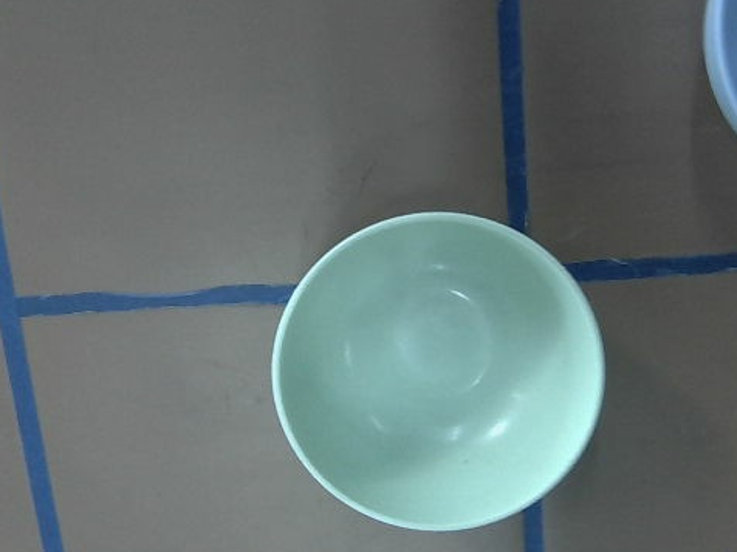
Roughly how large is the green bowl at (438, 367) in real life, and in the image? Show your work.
True size ≈ 13.4 cm
Opposite edges: (273, 371), (603, 371)
Size in the image = 603 − 273 = 330 px
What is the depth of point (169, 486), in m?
0.355
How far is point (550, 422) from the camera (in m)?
0.320
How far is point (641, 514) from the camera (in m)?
0.373
